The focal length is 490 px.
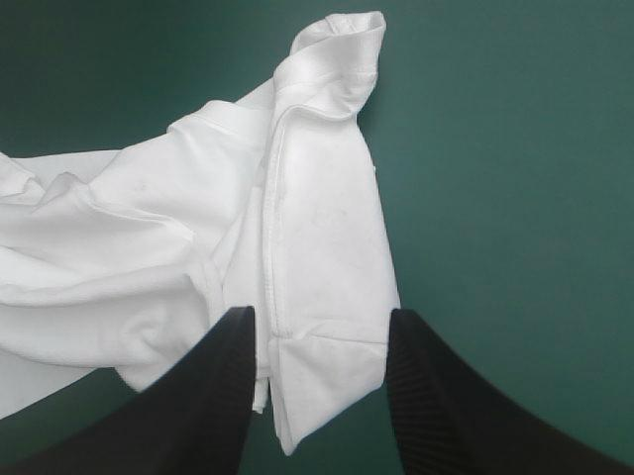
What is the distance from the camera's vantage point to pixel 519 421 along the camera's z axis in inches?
2.90

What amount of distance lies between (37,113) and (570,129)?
13.14 inches

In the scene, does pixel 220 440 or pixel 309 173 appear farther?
pixel 309 173

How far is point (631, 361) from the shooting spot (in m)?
0.280

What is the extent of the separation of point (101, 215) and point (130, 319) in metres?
0.076

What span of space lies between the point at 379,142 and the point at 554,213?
0.110m

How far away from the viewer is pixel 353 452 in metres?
0.290

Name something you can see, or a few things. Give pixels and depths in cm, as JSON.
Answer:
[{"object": "T-shirt", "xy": [317, 227], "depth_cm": 26.5}]

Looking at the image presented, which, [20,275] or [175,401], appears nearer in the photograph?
[175,401]

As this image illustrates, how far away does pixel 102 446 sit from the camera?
0.064 metres

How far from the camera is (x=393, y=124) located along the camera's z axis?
0.994ft

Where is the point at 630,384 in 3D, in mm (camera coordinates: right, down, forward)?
(178, 96, 279)

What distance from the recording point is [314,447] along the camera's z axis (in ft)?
0.957

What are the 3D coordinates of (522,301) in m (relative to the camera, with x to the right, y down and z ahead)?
(0.121, 0.051, 0.288)

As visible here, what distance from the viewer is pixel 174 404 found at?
3.02 inches

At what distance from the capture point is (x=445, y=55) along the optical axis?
0.303 metres
